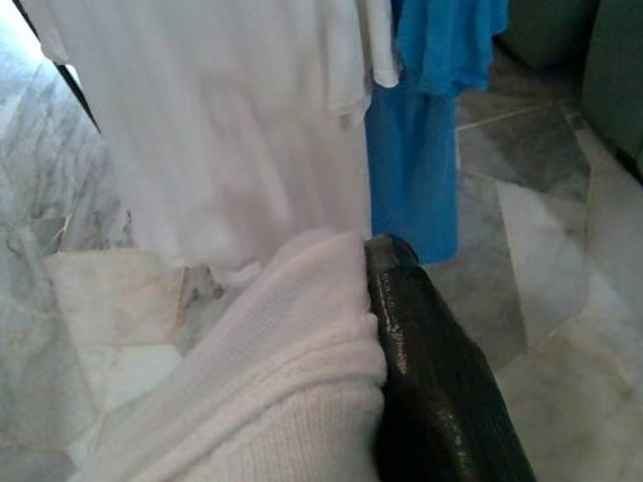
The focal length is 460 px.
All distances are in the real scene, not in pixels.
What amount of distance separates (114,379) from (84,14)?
61.0 centimetres

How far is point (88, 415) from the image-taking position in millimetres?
789

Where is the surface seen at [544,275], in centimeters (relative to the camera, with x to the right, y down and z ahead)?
(39.5, 6.1, 80.4)

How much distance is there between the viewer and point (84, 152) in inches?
43.20

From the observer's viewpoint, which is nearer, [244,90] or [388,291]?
[388,291]

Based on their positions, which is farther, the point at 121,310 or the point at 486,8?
the point at 121,310

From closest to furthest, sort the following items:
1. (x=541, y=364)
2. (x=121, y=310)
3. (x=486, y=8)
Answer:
(x=486, y=8) → (x=541, y=364) → (x=121, y=310)

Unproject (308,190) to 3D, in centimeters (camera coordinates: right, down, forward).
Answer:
(-1.7, -6.6, 59.2)

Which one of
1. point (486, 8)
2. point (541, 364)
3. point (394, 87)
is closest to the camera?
point (486, 8)

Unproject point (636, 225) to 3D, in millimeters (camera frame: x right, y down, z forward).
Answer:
(579, -29, 831)

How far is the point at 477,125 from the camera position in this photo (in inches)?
37.89

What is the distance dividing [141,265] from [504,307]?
27.39 inches

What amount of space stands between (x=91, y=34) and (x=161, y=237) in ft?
0.966

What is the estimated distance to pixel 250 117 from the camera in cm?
51.4

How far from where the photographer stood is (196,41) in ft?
1.487

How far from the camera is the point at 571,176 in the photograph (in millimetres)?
885

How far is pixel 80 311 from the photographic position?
2.911ft

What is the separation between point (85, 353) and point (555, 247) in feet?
2.922

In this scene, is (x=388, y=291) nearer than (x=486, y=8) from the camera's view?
Yes

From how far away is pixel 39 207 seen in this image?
3.395ft

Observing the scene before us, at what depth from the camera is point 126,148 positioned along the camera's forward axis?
1.860 feet

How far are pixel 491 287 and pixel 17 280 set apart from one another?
37.57 inches

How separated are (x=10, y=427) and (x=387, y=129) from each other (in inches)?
32.55
